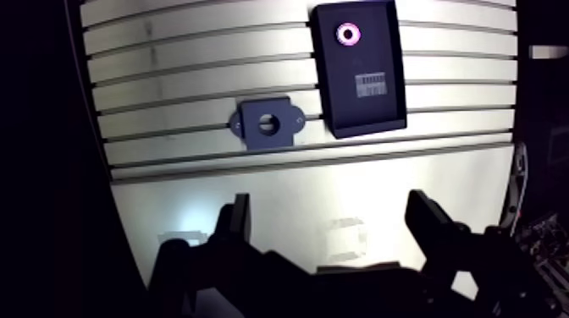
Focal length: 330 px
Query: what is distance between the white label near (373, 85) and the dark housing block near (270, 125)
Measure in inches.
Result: ~7.1 inches
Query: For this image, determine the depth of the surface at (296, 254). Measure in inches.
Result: That's 23.5 inches.
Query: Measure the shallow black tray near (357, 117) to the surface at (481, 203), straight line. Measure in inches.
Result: Somewhere around 13.6 inches.
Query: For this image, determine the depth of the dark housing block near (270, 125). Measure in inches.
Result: It's 20.4 inches away.
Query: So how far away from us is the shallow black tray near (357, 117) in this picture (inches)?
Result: It's roughly 20.2 inches from the lens.
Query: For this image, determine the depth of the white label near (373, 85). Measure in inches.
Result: Its depth is about 19.5 inches.
